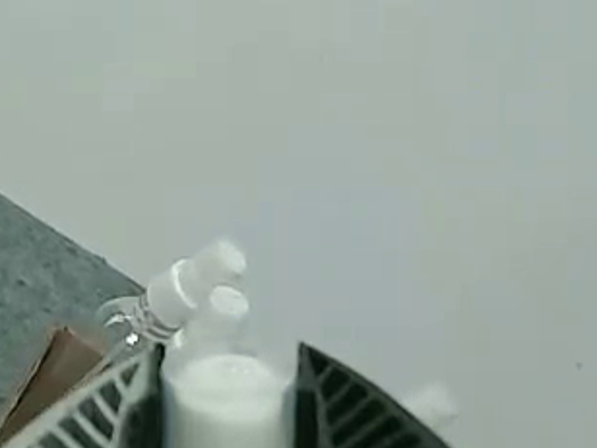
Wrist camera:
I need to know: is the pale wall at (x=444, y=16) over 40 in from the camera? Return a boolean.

False

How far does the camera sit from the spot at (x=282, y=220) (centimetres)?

57.8 cm

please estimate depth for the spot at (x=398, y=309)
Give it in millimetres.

589 mm

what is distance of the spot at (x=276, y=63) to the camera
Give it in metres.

0.542 m

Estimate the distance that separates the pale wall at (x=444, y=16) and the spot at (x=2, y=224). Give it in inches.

11.9 in

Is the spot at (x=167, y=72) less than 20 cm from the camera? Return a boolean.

False

